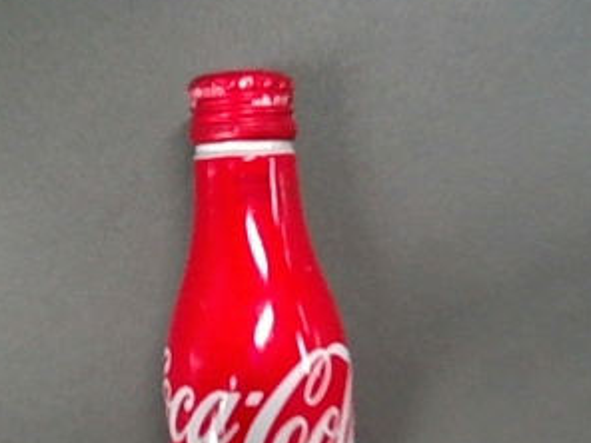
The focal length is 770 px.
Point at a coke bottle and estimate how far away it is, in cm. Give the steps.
Pixel: (256, 386)
Edge pixels: (167, 419), (352, 412)
Apparent size = sqrt((352 - 167)**2 + (419 - 412)**2) = 185 px
Real size ~ 4.9 cm
Depth = focal length * real size / apparent size = 770 * 4.9 / 185 = 20.4 cm
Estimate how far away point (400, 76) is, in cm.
22.6
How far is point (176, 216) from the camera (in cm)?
23.1
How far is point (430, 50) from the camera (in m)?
0.225
